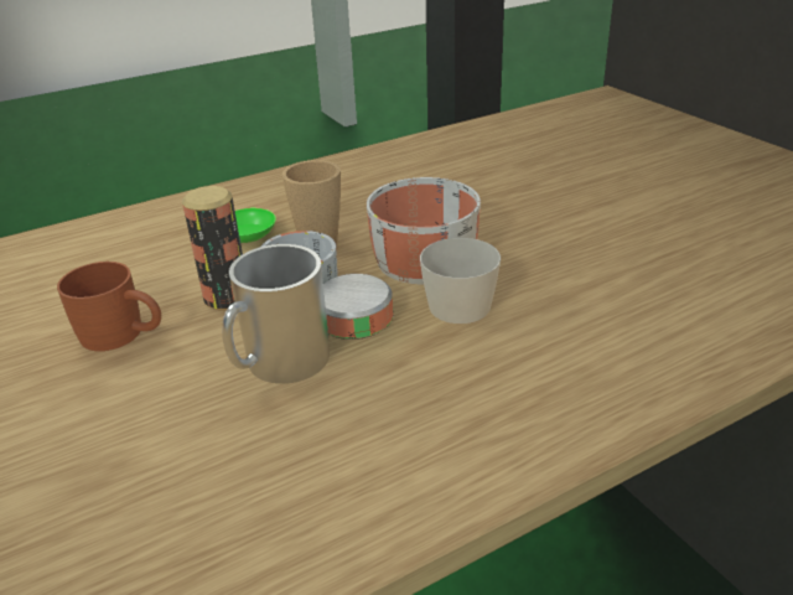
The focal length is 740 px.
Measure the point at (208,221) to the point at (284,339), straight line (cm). 16.9
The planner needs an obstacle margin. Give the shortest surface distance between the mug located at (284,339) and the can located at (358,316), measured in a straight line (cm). 0.7
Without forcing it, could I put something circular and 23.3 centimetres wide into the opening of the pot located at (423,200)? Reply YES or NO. NO
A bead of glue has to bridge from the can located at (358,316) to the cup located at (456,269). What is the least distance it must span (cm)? 3.6
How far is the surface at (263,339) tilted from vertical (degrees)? 1
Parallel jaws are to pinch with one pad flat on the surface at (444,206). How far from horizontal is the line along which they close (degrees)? 4
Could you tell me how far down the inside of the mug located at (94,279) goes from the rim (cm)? 6.7
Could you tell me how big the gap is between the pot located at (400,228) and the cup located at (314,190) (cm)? 4.0
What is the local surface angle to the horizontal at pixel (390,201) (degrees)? 88
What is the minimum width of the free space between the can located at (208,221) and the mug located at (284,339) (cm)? 7.3
